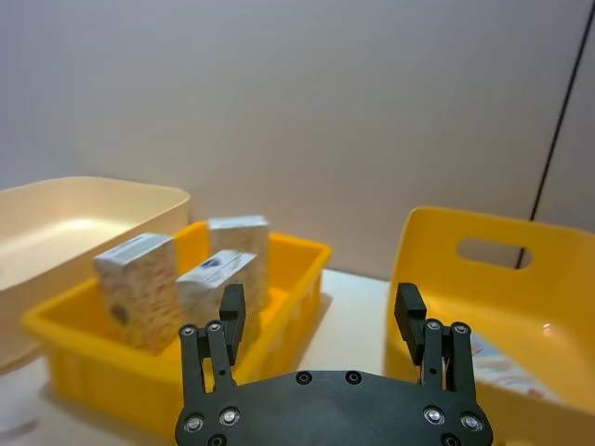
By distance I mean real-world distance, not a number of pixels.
1. What's the as-the-crow-flies distance from point (398,421) to point (441,304)? Answer in a sentence.
The direct distance between point (398,421) and point (441,304) works out to 38.3 cm.
2. What's the as-the-crow-flies distance from point (173,416) to point (19,311)? Answer in a sentence.
The direct distance between point (173,416) and point (19,311) works out to 16.9 cm.
3. What's the as-the-crow-flies distance from point (88,331) to point (455,272)? Answer in a sentence.
The direct distance between point (88,331) and point (455,272) works out to 40.1 cm.
4. Quick one: depth of point (88,331)? Answer in a sentence.
Measured from the camera, point (88,331) is 31.2 cm away.
5. what is distance of point (398,421) to the camera
Answer in a sentence.
Seen from the camera, point (398,421) lies at a depth of 10.6 cm.
6. How far does the camera sit from point (441,304)? Answer in a sentence.
Point (441,304) lies at roughly 45.6 cm from the camera.
